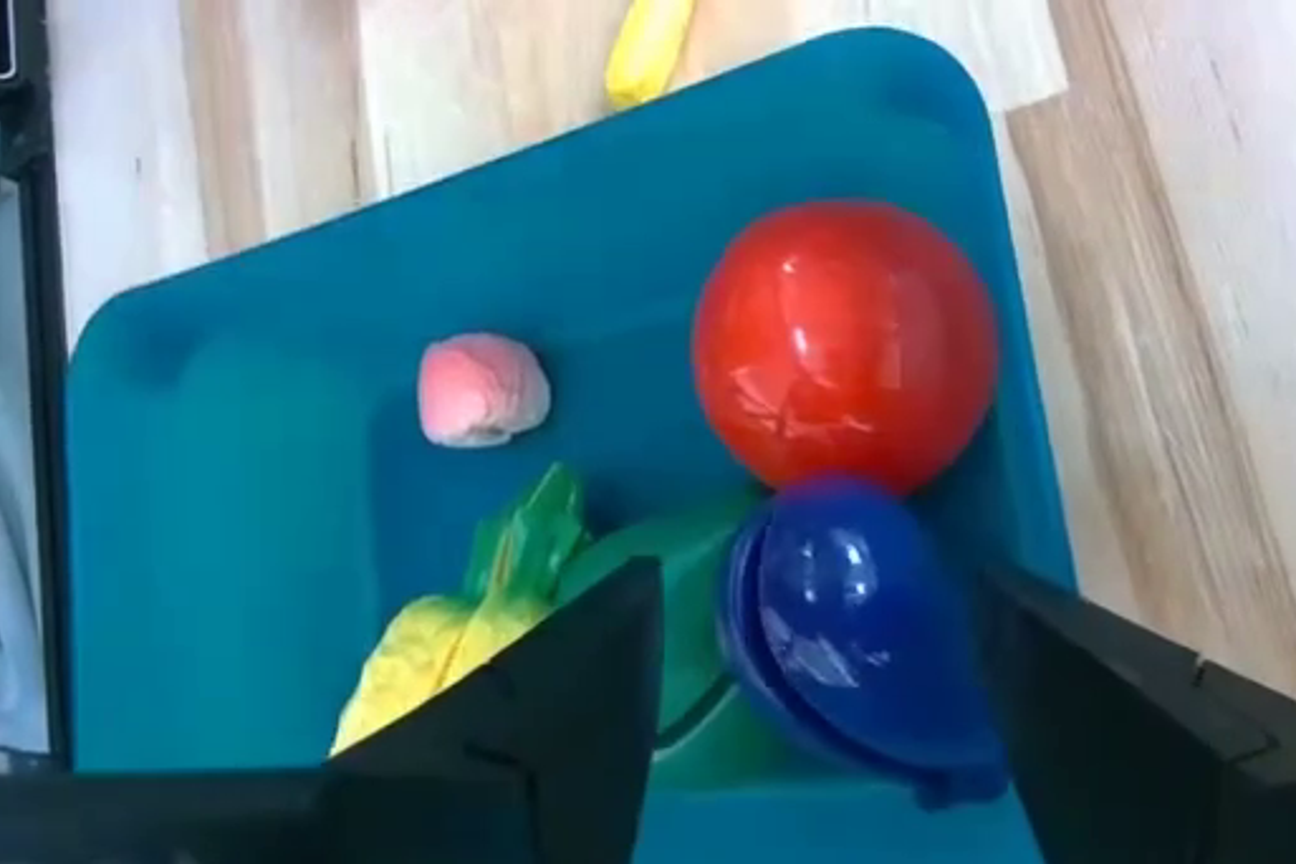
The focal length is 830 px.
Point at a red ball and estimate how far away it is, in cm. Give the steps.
Pixel: (847, 324)
Edge pixels: (693, 348), (994, 348)
Span in the image = 994 − 693 = 301 px
True span ≈ 5.2 cm
Depth = focal length × true span ÷ span in the image = 830 × 5.2 ÷ 301 = 14.3 cm
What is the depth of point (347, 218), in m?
0.147
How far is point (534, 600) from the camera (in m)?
0.164
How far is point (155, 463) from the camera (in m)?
0.179
